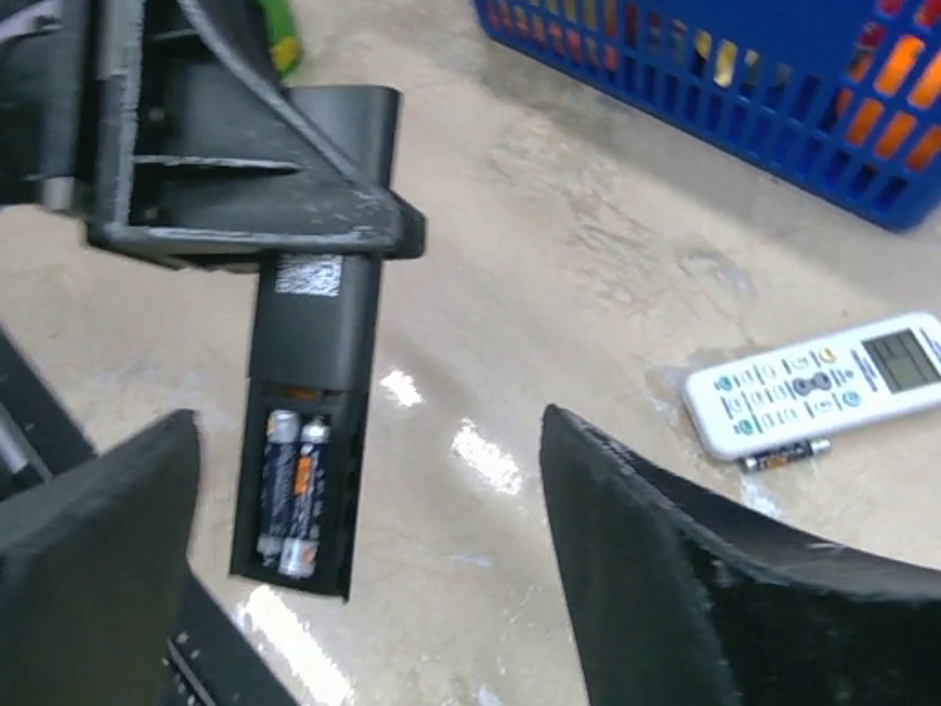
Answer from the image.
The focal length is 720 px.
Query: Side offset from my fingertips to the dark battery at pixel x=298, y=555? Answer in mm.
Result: 21 millimeters to the left.
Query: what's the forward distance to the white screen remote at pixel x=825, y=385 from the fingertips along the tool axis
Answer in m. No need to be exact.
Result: 0.13 meters.
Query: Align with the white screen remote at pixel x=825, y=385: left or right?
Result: Right.
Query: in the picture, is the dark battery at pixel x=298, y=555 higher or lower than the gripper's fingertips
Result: Lower.
